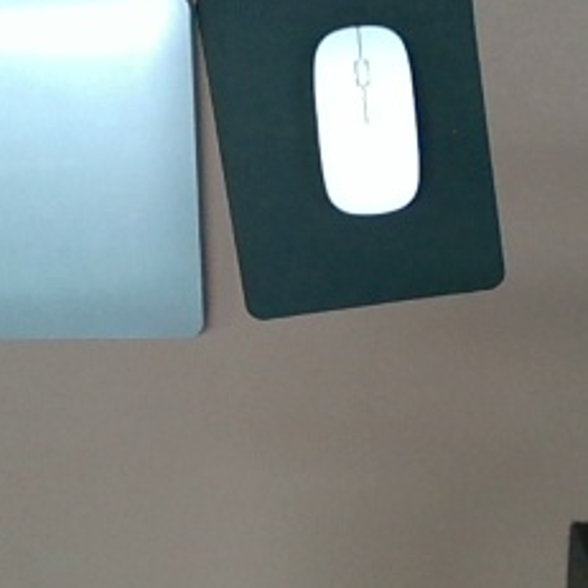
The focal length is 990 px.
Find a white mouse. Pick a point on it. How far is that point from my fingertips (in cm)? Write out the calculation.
Where the fingertips would meet: pixel (277, 572), depth ≈ 16.4 cm
White mouse: pixel (362, 62), depth ≈ 58.0 cm
Forward = object depth - fingertip depth = 58.0 - 16.4 = 41.6 cm
Right of the fingertips ≈ 2.4 cm
Down from the fingertips ≈ -14.3 cm
Total distance = √(forward² + right² + down²) = √(41.6² + 2.4² + (-14.3)²) = 44.1 cm
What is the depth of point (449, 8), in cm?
59.4
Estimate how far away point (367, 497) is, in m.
0.648
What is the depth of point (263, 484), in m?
0.647
